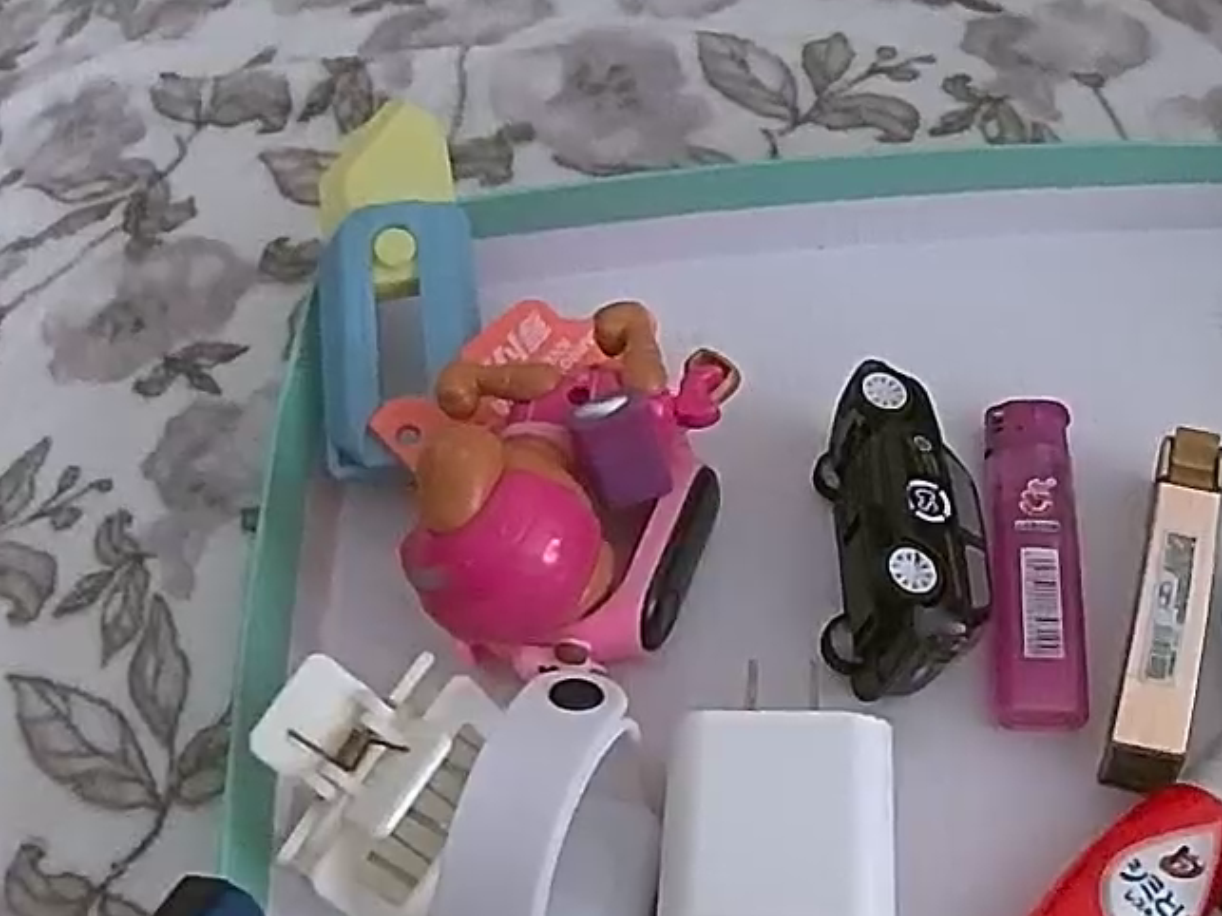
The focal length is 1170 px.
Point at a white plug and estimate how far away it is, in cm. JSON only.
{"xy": [776, 827], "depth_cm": 20.3}
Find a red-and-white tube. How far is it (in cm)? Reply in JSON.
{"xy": [1124, 899], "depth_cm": 19.7}
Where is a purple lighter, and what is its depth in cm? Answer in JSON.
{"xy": [1032, 561], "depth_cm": 24.7}
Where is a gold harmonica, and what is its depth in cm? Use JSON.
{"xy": [1171, 614], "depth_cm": 22.7}
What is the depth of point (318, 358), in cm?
27.8
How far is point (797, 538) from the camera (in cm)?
26.7
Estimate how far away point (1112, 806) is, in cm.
22.8
